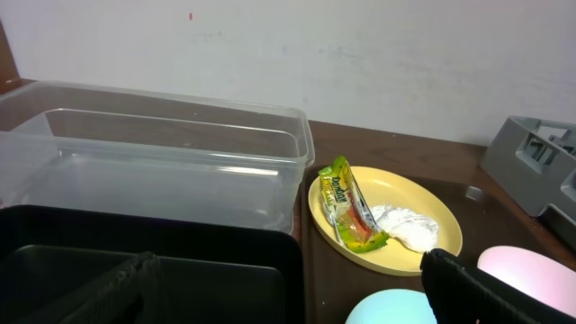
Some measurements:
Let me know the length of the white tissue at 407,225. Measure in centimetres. 7.5
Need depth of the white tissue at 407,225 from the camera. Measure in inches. 13.0
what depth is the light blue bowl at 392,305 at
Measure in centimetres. 22.9
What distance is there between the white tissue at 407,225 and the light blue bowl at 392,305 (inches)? 4.7
